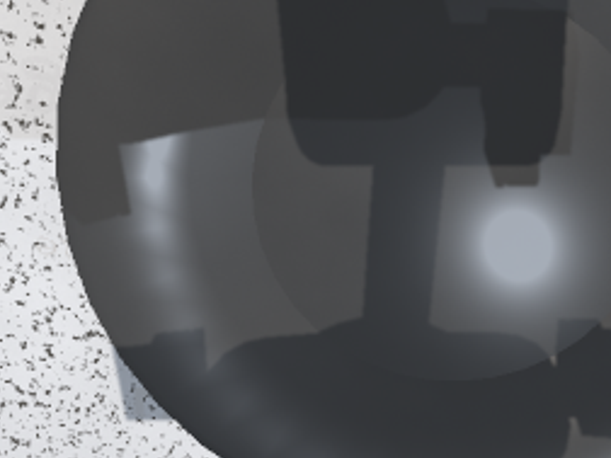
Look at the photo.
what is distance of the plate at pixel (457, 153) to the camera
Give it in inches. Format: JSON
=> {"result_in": 6.9}
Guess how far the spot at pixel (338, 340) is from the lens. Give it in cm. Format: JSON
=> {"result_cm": 20.2}
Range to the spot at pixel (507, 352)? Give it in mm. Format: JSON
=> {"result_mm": 192}
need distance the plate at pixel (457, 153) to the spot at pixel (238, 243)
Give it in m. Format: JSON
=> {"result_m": 0.070}
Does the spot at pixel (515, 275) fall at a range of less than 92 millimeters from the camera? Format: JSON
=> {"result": false}
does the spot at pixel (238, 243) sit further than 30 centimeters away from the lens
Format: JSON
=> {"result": false}
